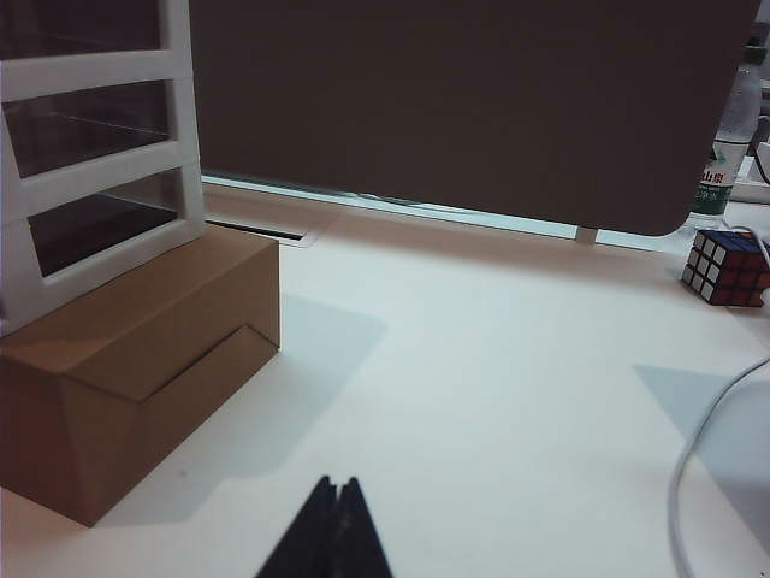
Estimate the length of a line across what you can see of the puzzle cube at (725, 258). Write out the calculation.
Physical span ≈ 7.8 cm
Edge pixels: (724, 305), (727, 230)
Apparent span = √((727 - 724)² + (305 - 230)²) = 75 px
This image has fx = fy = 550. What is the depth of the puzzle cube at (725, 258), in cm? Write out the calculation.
Depth = focal length × physical span / apparent span = 550 × 7.8 / 75 = 57.2 cm
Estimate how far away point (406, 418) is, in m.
0.361
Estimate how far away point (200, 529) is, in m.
0.275
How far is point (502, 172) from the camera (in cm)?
64.2
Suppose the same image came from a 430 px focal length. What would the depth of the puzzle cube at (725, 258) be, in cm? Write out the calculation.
Depth = focal length × physical span / apparent span = 430 × 7.8 / 75 = 44.7 cm
